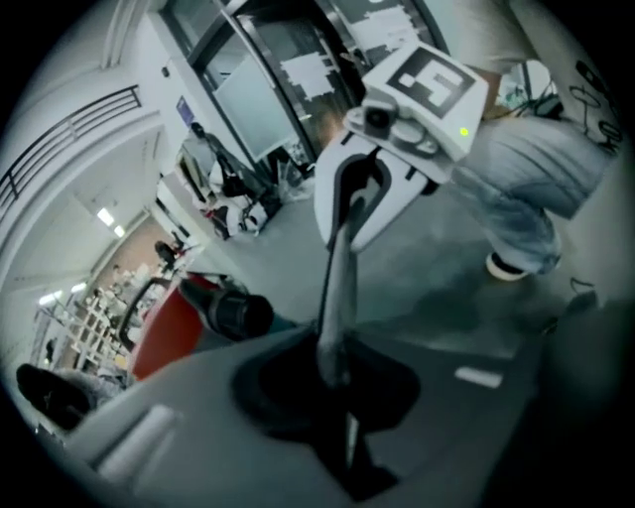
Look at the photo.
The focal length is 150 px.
Prompt: I need to know if the surface at (428,278) is closer than 0.63 ft to the camera. Write 1 for yes and 0 for no.
Response: 0

Prompt: When you look at this picture and think about how far things are from the camera, which would you say is nearer, the surface at (216,207) or the surface at (435,287)?
Response: The surface at (435,287)

Prompt: Please report the distance between the lens and the surface at (304,200).
Response: 5.1 ft

Prompt: From the camera, how far is the surface at (254,152)?
Response: 6.0 ft

Prompt: what depth is the surface at (238,210) at
Response: 5.5 ft

